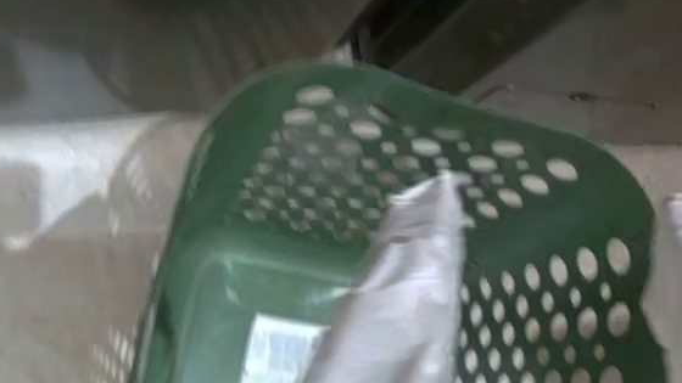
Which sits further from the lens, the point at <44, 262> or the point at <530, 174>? point at <44, 262>
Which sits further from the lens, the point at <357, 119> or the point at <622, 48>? point at <622, 48>
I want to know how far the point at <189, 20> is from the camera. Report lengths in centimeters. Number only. 50.3
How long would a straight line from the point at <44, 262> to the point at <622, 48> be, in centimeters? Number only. 45.6
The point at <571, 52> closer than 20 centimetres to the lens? No.
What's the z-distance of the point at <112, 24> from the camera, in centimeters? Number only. 49.1
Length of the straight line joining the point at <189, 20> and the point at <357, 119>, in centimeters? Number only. 13.9
